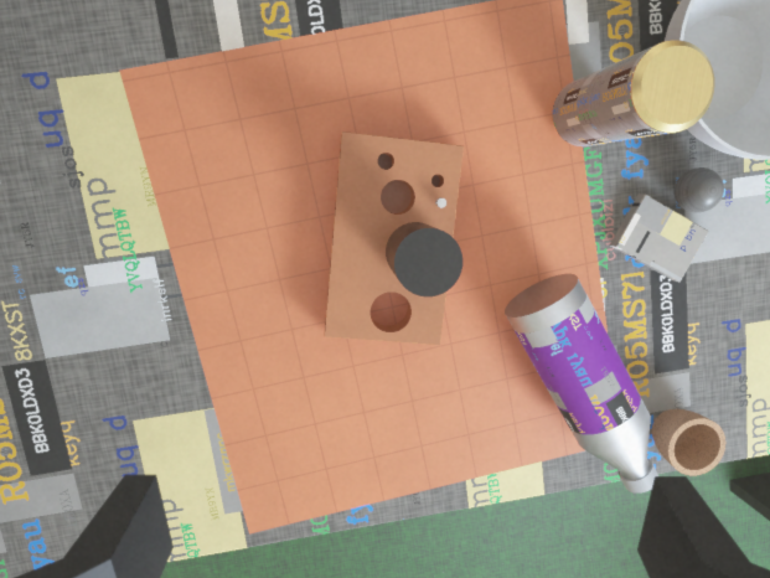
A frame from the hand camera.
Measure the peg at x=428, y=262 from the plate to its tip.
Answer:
~6.6 cm.
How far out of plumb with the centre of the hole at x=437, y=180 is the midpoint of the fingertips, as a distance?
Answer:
~10.1 cm.
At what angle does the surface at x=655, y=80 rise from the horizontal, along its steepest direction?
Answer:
~0°.
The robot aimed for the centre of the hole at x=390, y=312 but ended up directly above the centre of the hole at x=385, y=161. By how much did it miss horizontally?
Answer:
~11.8 cm.
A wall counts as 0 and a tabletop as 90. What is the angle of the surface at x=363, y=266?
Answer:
~90°.
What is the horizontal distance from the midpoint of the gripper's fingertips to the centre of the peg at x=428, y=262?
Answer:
~5.3 cm.
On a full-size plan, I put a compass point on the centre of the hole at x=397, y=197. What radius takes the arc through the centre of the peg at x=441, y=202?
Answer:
~3.3 cm.
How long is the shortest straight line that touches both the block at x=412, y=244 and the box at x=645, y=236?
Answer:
~14.2 cm.
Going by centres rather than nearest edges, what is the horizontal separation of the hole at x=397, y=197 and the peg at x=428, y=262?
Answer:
~4.5 cm.
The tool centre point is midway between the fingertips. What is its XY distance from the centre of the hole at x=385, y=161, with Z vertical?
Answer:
~9.5 cm.
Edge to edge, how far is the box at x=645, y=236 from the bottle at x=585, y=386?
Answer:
~5.1 cm.
